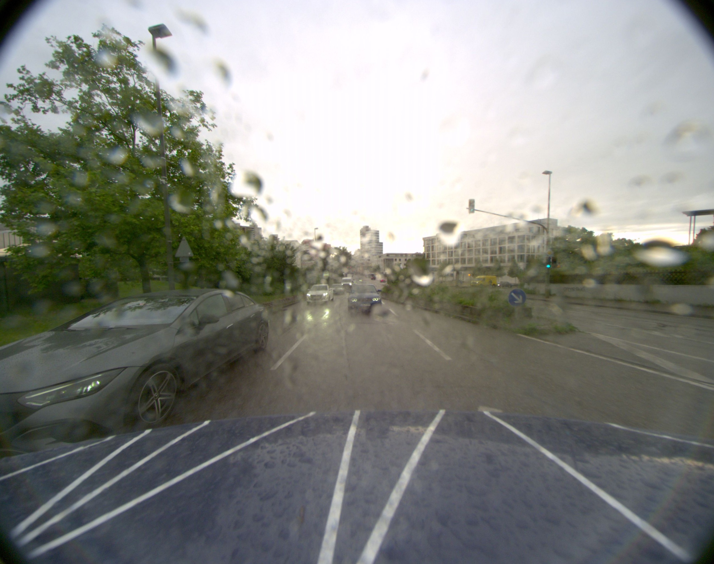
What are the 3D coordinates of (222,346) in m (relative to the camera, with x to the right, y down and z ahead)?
(-2.26, 1.04, 4.19)

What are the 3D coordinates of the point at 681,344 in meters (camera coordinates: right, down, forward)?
(7.63, 1.42, 5.93)

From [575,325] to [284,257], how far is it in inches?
849

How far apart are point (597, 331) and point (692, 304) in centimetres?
931

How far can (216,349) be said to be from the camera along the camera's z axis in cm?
395

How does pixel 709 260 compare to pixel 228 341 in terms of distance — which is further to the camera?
pixel 709 260

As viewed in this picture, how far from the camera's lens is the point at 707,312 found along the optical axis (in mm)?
10690

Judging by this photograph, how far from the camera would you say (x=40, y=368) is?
2.44 m

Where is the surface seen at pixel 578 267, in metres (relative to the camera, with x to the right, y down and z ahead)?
(20.64, -1.60, 23.51)

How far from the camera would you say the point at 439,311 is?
11722 mm

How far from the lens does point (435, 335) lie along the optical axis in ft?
24.5

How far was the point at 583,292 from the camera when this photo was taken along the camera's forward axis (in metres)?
17.4

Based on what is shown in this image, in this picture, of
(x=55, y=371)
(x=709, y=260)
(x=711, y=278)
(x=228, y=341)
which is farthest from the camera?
(x=709, y=260)

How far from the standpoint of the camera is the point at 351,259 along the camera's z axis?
61028 mm

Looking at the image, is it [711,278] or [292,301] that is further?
[292,301]

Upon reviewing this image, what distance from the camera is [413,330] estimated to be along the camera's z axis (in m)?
8.15

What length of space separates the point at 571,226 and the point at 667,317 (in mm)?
45424

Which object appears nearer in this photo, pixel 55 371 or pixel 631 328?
pixel 55 371

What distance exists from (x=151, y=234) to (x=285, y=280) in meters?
14.0

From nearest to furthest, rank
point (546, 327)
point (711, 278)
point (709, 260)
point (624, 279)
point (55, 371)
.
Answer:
1. point (55, 371)
2. point (546, 327)
3. point (711, 278)
4. point (709, 260)
5. point (624, 279)

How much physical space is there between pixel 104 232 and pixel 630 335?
19.4 meters

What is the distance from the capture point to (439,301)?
12175 mm

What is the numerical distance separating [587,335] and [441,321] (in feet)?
13.7
